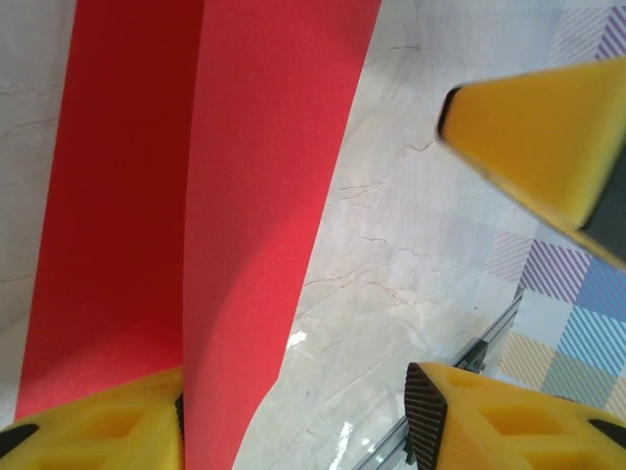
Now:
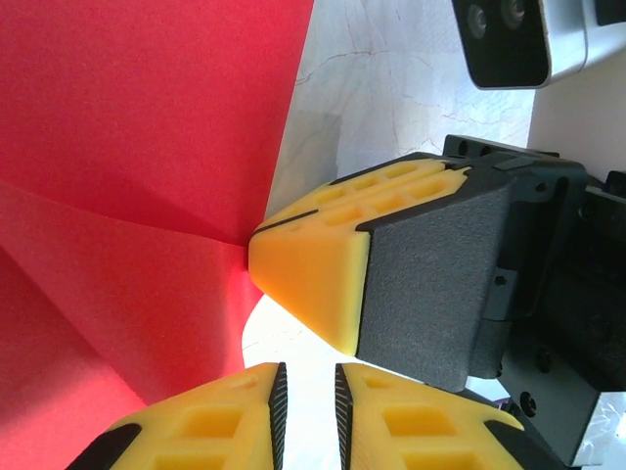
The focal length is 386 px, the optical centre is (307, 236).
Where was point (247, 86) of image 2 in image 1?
[331, 64]
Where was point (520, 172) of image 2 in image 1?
moved
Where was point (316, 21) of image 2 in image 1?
[381, 18]
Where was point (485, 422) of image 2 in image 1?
on the gripper
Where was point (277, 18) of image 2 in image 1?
[355, 13]
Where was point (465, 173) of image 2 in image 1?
moved
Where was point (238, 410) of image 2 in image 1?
on the gripper
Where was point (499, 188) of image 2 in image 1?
moved
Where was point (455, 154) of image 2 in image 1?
moved
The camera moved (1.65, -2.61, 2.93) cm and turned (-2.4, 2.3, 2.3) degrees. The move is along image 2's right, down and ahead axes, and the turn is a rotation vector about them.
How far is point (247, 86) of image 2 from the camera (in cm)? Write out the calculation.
In image 1: (331, 64)
Lens distortion: small
With the camera's turn undone = (331, 64) rotated by (2.4, -2.3, -2.3) degrees = (308, 44)
Parallax in x = 308 - 247 = 61 px
Pixels from centre = 308 - 307 = 1 px
Depth = (focal length · move right - pixels from centre · move ahead) / parallax = (386 · 1.65 - 1 · 2.93) / 61 = (636.9 - 2.93) / 61 = 633.97 / 61 = 10.4 cm
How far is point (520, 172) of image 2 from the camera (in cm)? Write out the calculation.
In image 1: it moved, so can't triangulate
Estimated depth ≈ 9.2 cm
